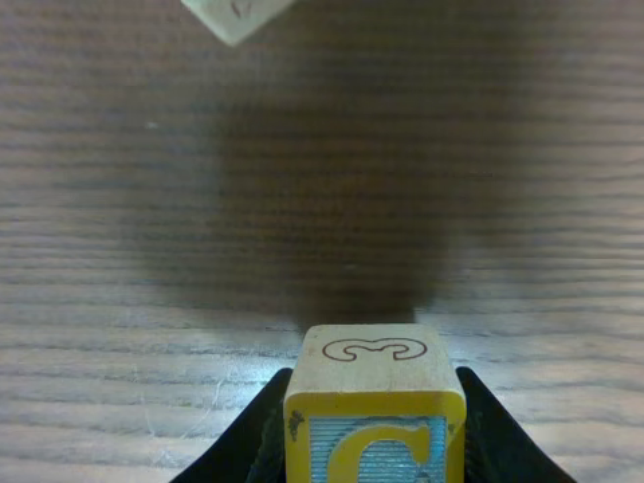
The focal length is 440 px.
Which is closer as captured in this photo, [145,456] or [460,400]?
[460,400]

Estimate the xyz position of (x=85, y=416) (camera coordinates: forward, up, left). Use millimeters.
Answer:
(122, -47, 63)

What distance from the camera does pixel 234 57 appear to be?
103 mm

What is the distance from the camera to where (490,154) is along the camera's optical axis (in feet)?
0.343

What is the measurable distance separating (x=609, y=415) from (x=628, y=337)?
0.079 ft

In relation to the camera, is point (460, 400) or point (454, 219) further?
point (454, 219)

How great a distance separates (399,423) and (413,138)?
0.215 ft

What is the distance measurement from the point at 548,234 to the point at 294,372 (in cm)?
7.4

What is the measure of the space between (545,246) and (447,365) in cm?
5.2

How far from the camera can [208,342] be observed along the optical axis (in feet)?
0.384

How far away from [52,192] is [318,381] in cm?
8.1

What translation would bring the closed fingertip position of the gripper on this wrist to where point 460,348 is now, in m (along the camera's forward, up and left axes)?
(0.020, 0.005, -0.029)

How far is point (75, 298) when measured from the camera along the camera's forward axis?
11.6cm

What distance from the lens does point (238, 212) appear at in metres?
0.110

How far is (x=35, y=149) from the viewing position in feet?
0.357

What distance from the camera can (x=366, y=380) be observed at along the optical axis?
0.073 m

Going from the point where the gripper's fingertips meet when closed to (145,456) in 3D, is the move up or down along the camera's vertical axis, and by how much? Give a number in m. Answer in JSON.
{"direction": "down", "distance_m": 0.025}

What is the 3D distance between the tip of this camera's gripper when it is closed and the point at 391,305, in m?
0.027

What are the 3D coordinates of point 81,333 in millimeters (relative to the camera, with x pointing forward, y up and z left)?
(118, -24, 61)

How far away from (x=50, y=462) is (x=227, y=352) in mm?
59

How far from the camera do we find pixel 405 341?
0.087m

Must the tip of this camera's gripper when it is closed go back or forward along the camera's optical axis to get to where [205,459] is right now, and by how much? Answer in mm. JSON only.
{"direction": "back", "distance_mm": 30}

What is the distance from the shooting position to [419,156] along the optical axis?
4.15 inches

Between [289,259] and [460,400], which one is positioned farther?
[289,259]

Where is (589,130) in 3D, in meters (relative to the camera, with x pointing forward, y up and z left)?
(0.102, 0.028, -0.067)
